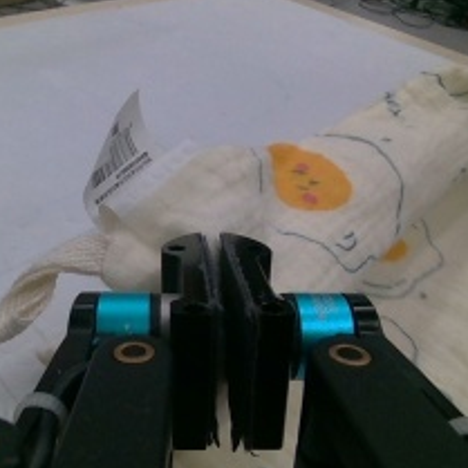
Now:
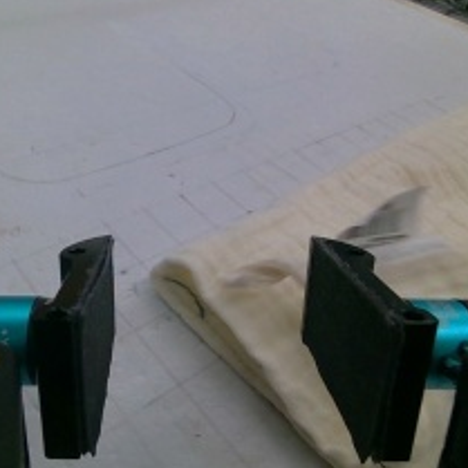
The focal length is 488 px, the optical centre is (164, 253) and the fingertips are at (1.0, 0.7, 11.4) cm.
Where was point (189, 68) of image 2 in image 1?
[131, 118]
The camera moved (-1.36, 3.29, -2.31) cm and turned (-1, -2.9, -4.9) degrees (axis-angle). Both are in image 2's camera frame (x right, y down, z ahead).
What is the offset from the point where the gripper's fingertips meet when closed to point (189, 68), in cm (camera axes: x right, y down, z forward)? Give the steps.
In image 1: (131, 118)
Lens distortion: small
Without the rotation = (131, 118) rotated by (1, 2.9, 4.9) degrees = (168, 108)
Shift in y = 108 − 68 = 40 px
Pixels from centre = 108 − 253 = -145 px
Depth = (focal length × move down − pixels from centre × move ahead) / shift = (488 × 3.29 − (-145) × (-2.31)) / 40 = (1605.52 − 334.95) / 40 = 1270.57 / 40 = 31.8 cm
Right of the camera = (x − centre x) × depth / focal length = (189 − 164) × 31.8 / 488 = 1.6 cm
Down from the camera = (y − centre y) × depth / focal length = (68 − 253) × 31.8 / 488 = -12.1 cm
From the fingertips = (right, down, depth) − fingertips = (1.6, -12.1, 31.8) − (1.0, 0.7, 11.4) = (0.6, -12.8, 20.4) cm
If I closed now, would that point be between the fingertips? no
